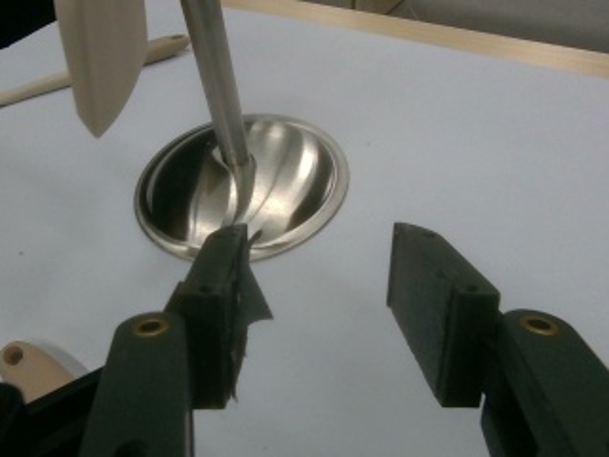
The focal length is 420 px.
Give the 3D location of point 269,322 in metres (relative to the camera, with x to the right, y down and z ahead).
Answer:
(-0.019, 0.050, 0.220)

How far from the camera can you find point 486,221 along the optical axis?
25.3 cm

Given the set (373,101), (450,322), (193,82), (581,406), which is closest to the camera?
(581,406)

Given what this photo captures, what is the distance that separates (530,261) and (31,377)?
0.871 feet

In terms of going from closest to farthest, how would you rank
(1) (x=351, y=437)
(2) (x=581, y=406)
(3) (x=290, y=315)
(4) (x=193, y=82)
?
(2) (x=581, y=406) → (1) (x=351, y=437) → (3) (x=290, y=315) → (4) (x=193, y=82)

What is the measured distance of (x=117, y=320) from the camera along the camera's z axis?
227 millimetres

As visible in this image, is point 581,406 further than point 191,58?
No

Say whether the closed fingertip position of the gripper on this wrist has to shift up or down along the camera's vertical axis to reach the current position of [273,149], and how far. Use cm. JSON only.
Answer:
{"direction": "up", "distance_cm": 6.4}

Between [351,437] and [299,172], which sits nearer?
[351,437]

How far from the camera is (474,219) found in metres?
0.255

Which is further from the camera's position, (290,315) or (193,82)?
(193,82)

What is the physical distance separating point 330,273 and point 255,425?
0.090m

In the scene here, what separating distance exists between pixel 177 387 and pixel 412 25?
0.481 metres

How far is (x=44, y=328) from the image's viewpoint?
0.745 ft

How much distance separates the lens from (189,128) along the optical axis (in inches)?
13.27

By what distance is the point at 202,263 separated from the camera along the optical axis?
8.5cm

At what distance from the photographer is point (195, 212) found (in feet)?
0.881

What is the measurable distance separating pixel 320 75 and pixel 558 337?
0.342 metres

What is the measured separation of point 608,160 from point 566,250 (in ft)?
0.285

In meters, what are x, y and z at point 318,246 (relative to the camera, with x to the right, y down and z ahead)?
(0.008, 0.011, 0.251)

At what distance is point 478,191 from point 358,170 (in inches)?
3.07

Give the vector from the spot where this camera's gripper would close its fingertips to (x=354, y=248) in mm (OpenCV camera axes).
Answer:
(27, 5, 136)

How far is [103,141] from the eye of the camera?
0.334 meters

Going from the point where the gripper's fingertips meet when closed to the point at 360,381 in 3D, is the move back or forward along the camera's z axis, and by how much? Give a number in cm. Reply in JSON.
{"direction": "forward", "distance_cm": 8.4}

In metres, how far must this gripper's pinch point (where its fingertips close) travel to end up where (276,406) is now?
0.112

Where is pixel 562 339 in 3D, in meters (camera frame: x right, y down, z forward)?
(0.040, 0.017, 0.066)

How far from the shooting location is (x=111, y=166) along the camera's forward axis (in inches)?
12.33
